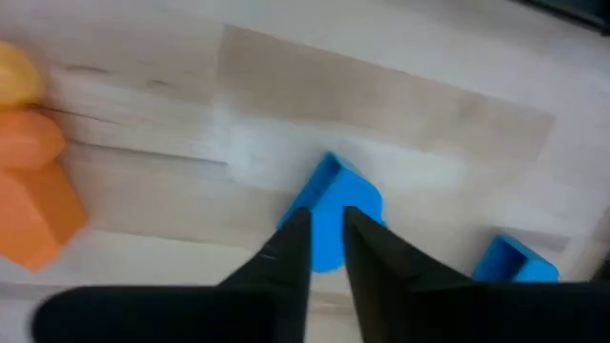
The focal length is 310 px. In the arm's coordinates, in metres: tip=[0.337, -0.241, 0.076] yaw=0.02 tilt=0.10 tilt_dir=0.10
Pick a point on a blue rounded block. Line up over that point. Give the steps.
Blue rounded block: pixel (333, 186)
Spot straight below the gripper: (306, 151)
Error right in the image ~ 0.011 m
Error up in the image ~ -0.010 m
Image right, in the arm's axes = (cos(yaw), sin(yaw)) = (cos(0.02), sin(0.02)) = (1.000, 0.020)
Image up, in the arm's axes = (-sin(yaw), cos(yaw)) = (-0.020, 1.000)
Move = error right * image right + error up * image up = 0.011 * (1.000, 0.020) + (-0.010) * (-0.020, 1.000) = (0.011, -0.010) m
New position = tip + move = (0.337, -0.241) + (0.011, -0.010) = (0.348, -0.251) m
Length of the move = sqrt(0.011**2 + (-0.010)**2) = 0.015 m
Already lined up (within 0.02 m)? 0.015 < 0.02, so yes
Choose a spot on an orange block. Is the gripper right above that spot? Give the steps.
Orange block: pixel (34, 191)
Spot straight below the gripper: (306, 151)
Error right in the image ~ -0.133 m
Error up in the image ~ -0.005 m
Image right, in the arm's axes = (cos(yaw), sin(yaw)) = (cos(0.02), sin(0.02)) = (1.000, 0.020)
Image up, in the arm's axes = (-sin(yaw), cos(yaw)) = (-0.020, 1.000)
Move = error right * image right + error up * image up = -0.133 * (1.000, 0.020) + (-0.005) * (-0.020, 1.000) = (-0.133, -0.008) m
New position = tip + move = (0.337, -0.241) + (-0.133, -0.008) = (0.204, -0.249) m
Length of the move = sqrt((-0.133)**2 + (-0.008)**2) = 0.133 m
Lined up (within 0.02 m)? 0.133 >= 0.02, so no
